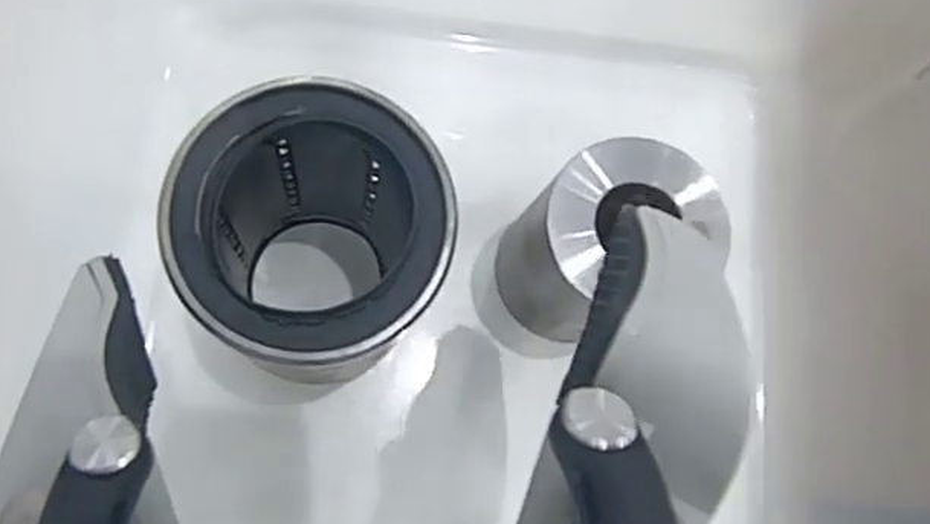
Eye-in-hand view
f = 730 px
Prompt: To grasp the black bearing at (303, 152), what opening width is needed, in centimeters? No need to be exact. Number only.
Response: 5

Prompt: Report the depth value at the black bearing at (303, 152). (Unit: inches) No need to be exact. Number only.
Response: 5

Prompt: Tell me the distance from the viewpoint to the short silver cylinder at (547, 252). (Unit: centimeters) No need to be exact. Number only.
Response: 15

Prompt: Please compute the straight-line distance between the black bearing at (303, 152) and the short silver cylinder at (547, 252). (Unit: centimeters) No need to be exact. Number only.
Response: 5

